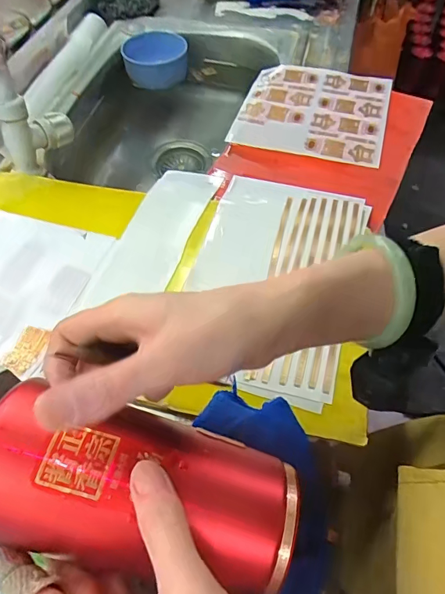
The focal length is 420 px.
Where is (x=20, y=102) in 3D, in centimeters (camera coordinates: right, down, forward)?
(-22.8, -21.9, 47.7)

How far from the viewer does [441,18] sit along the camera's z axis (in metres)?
1.914

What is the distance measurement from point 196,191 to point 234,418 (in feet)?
0.969

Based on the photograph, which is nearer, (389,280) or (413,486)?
(413,486)

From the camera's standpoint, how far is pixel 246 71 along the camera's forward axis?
2.508 ft

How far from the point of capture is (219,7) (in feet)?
2.662

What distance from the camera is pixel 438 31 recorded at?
1.818 meters

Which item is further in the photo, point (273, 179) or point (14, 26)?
point (14, 26)

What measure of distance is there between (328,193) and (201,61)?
0.466 metres

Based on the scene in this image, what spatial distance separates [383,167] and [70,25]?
570 mm

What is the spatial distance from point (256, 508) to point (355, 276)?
0.462ft

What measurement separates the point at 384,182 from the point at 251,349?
0.383 metres

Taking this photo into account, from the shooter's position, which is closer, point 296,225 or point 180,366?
point 180,366

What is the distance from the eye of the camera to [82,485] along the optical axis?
20.3 centimetres

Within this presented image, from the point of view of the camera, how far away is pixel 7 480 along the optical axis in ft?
0.711

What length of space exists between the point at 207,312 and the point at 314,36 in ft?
2.352

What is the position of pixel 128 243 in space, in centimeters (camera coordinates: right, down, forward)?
(-10.1, -5.7, 45.2)

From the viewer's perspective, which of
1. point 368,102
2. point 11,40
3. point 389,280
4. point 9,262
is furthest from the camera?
point 11,40

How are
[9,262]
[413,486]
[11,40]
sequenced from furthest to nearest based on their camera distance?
[11,40] → [9,262] → [413,486]

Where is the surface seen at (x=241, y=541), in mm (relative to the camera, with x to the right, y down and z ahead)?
(10, 128, 221)

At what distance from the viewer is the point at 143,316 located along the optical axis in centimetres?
22.2

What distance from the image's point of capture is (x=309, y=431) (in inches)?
13.28

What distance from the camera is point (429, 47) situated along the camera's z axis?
67.67 inches
